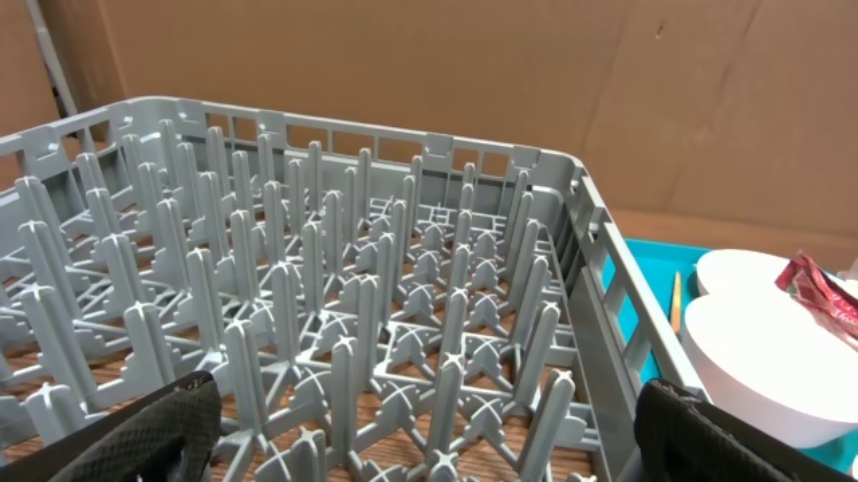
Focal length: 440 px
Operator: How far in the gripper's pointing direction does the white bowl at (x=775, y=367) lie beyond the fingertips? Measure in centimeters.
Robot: About 15.0 centimeters.
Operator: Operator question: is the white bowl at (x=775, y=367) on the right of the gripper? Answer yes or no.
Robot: Yes.
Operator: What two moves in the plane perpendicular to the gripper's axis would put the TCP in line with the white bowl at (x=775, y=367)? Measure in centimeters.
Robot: Right: 22.9 centimeters; down: 12.9 centimeters.
